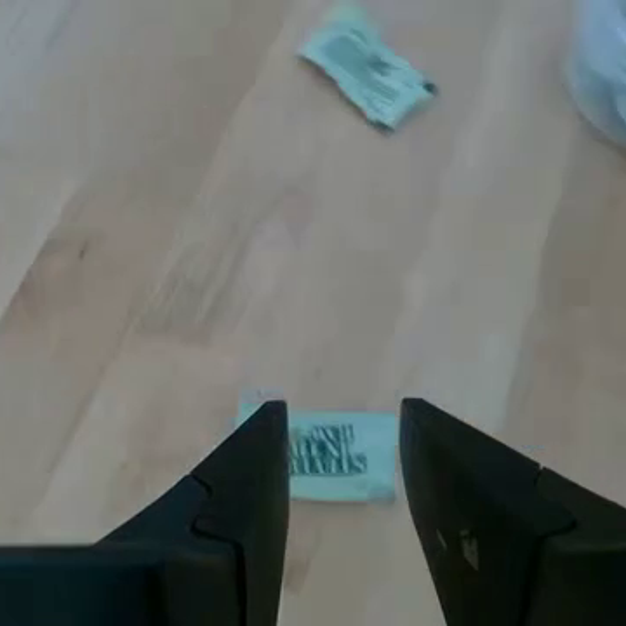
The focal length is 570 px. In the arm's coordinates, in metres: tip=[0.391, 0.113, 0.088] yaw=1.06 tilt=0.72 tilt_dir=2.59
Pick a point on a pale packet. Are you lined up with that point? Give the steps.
Pale packet: pixel (327, 459)
Going straight down, the gripper lands at: (311, 467)
Gap right in the picture ≈ 0.006 m
Gap up in the picture ≈ 0.002 m
Picture right, in the arm's axes = (cos(yaw), sin(yaw)) = (cos(1.06), sin(1.06)) = (0.489, 0.872)
Picture up, in the arm's axes = (-sin(yaw), cos(yaw)) = (-0.872, 0.489)
Move = gap right × picture right + gap up × picture up = 0.006 × (0.489, 0.872) + 0.002 × (-0.872, 0.489) = (0.001, 0.006) m
Goal = tip + move = (0.391, 0.113) + (0.001, 0.006) = (0.392, 0.119) m
Length of the move = √(0.001² + 0.006²) = 0.006 m
Lined up (within 0.02 m)? 0.006 < 0.02, so yes
